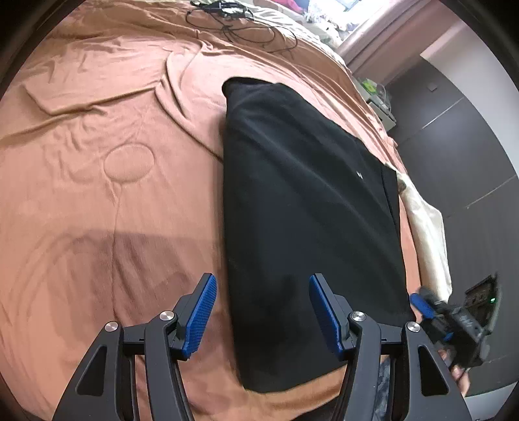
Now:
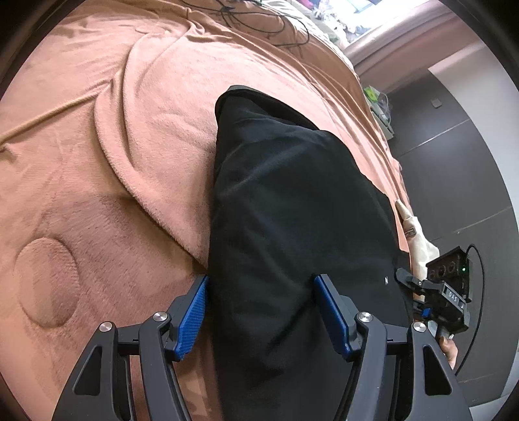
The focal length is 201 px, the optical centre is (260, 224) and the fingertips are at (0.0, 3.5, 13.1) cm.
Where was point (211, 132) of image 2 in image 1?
[225, 106]
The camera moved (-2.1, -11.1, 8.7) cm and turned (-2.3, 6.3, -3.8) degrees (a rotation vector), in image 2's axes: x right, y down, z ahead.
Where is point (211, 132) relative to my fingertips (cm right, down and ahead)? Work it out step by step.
Match in image 1: (225, 106)
Lens distortion: too large to triangulate
Estimated depth ≈ 16.4 cm
Right of the camera ≈ -4.5 cm
Down from the camera ≈ -8.4 cm
From the fingertips = (right, down, depth) − fingertips = (-4.5, -8.4, 16.4) − (0.0, 3.5, 13.1) = (-4.5, -11.9, 3.3) cm
Would closing now pinch that exact spot? no
